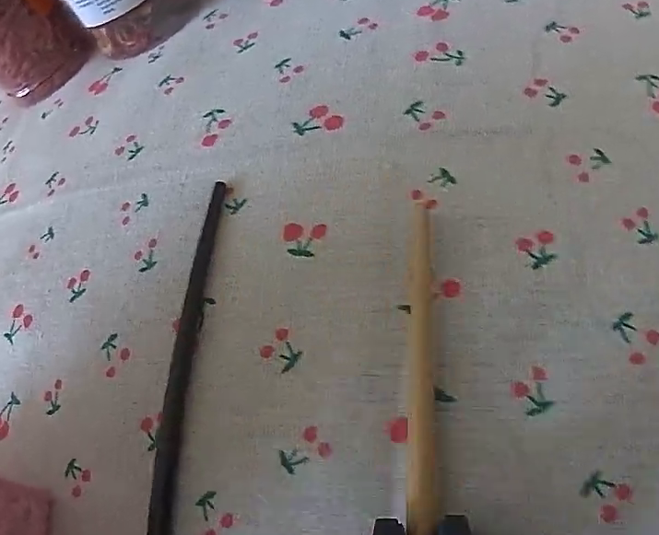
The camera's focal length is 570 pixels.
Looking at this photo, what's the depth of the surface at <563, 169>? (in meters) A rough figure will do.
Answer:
About 0.15 meters.
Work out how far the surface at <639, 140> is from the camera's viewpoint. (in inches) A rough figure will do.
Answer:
I'd estimate 6 inches.
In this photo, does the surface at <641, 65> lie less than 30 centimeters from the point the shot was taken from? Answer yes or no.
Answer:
Yes
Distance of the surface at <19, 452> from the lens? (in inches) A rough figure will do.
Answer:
The camera is 7 inches from the surface at <19, 452>.
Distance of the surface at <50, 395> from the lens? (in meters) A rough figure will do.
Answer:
0.17 meters or so.
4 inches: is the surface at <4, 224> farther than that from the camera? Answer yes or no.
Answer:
Yes
